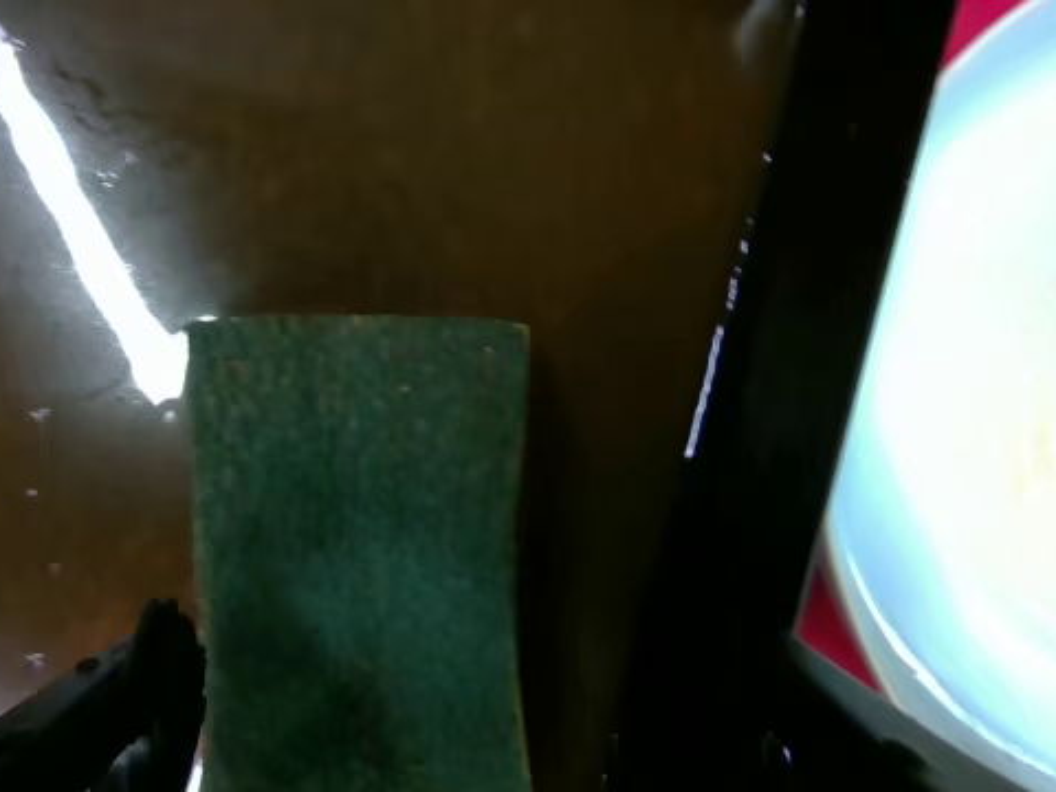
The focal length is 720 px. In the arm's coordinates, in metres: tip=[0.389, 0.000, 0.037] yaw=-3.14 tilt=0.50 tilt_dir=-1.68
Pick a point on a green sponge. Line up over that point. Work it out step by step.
Green sponge: at (361, 553)
Spot straight below the gripper: (447, 619)
Offset right in the picture ≈ -0.013 m
Offset up in the picture ≈ 0.011 m
Picture right, in the arm's axes = (cos(yaw), sin(yaw)) = (cos(-3.14), sin(-3.14)) = (-1.000, -0.002)
Picture up, in the arm's axes = (-sin(yaw), cos(yaw)) = (0.002, -1.000)
Move = offset right × picture right + offset up × picture up = -0.013 × (-1.000, -0.002) + 0.011 × (0.002, -1.000) = (0.013, -0.011) m
New position = tip + move = (0.389, 0.000) + (0.013, -0.011) = (0.402, -0.011) m
Length of the move = √(0.013² + (-0.011)²) = 0.017 m
Lined up before the move (within 0.02 m)? 0.017 < 0.02, so yes
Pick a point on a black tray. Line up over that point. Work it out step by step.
Black tray: at (419, 177)
Spot straight below the gripper: (447, 619)
Offset right in the picture ≈ -0.005 m
Offset up in the picture ≈ 0.079 m
Picture right, in the arm's axes = (cos(yaw), sin(yaw)) = (cos(-3.14), sin(-3.14)) = (-1.000, -0.002)
Picture up, in the arm's axes = (-sin(yaw), cos(yaw)) = (0.002, -1.000)
Move = offset right × picture right + offset up × picture up = -0.005 × (-1.000, -0.002) + 0.079 × (0.002, -1.000) = (0.005, -0.079) m
New position = tip + move = (0.389, 0.000) + (0.005, -0.079) = (0.394, -0.079) m
Length of the move = √(0.005² + (-0.079)²) = 0.079 m
Lined up before the move (within 0.02 m)? 0.079 ≥ 0.02, so no
